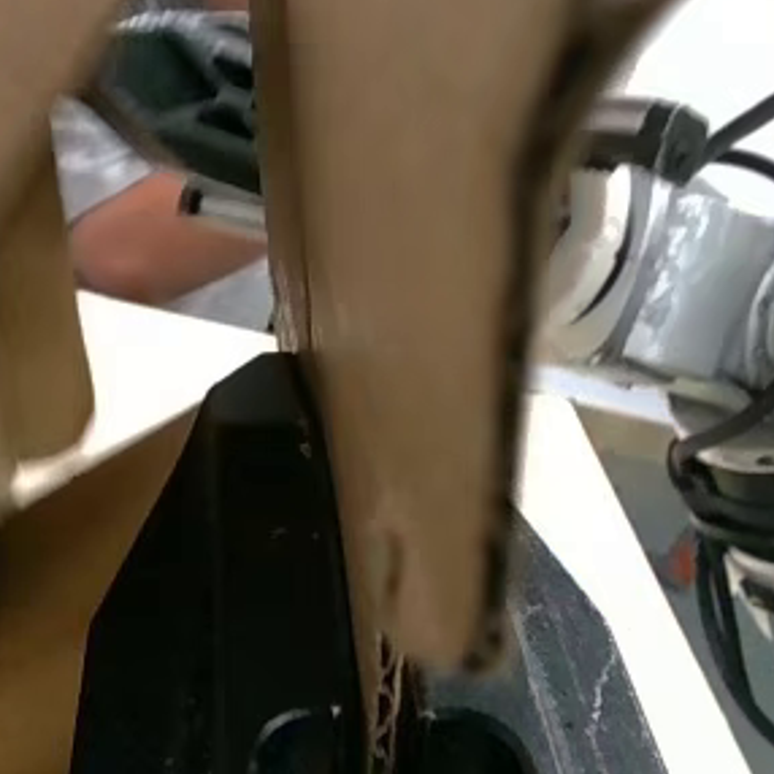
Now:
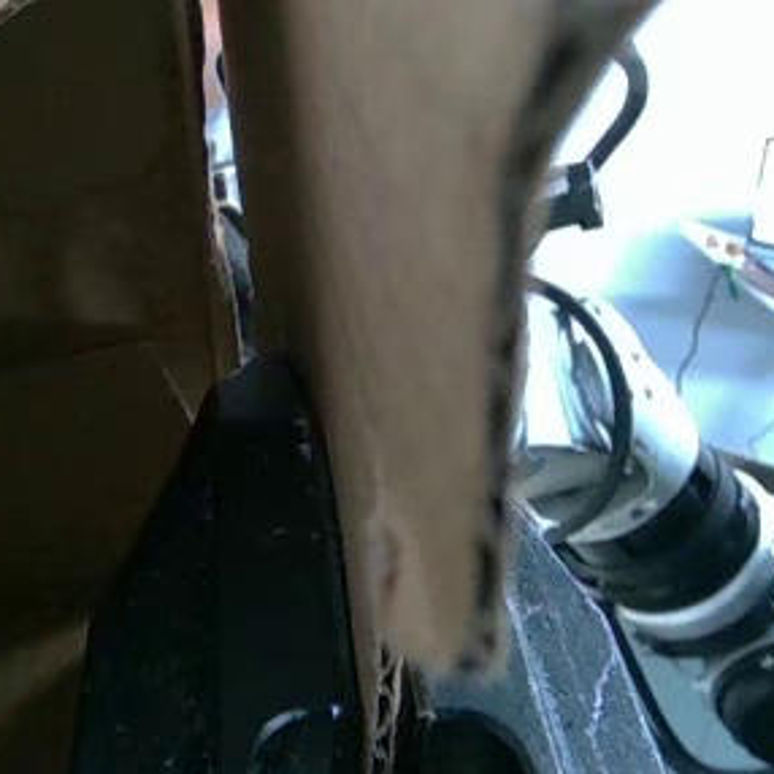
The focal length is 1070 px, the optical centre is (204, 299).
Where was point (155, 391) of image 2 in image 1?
hidden
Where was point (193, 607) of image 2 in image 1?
on the gripper
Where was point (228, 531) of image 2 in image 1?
on the gripper
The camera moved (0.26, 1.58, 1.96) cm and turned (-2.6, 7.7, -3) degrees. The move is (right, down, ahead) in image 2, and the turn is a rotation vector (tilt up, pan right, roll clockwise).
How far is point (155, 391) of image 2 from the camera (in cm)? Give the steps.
In image 1: hidden, so can't triangulate
Depth by eye ≈ 13.8 cm
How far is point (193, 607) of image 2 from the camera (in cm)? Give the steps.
In image 1: it moves with the camera, so can't triangulate
Depth by eye ≈ 6.5 cm
